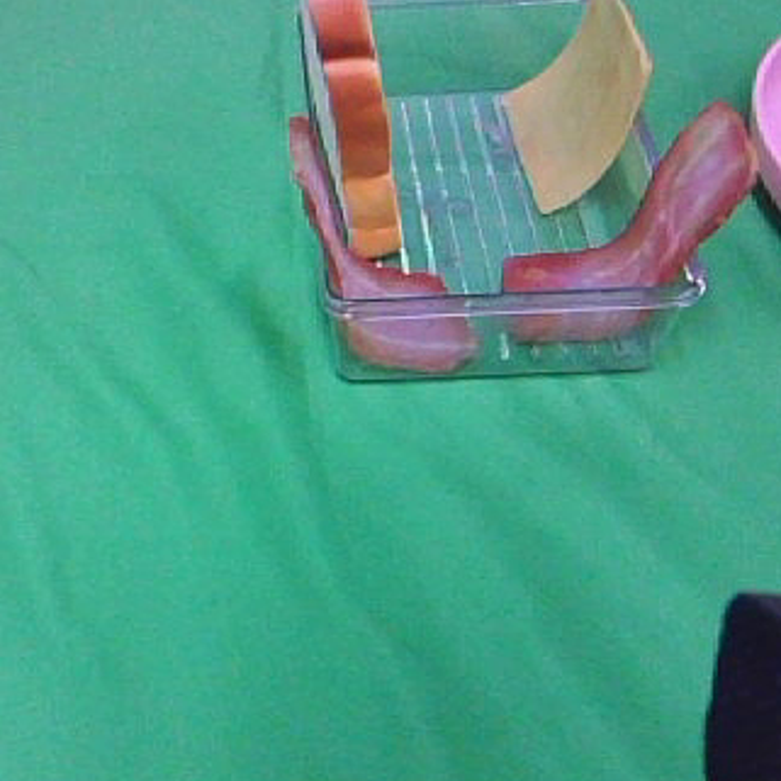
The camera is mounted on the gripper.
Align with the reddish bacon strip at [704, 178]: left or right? Should be right.
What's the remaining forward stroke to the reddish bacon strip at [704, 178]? Looks like 314 millimeters.
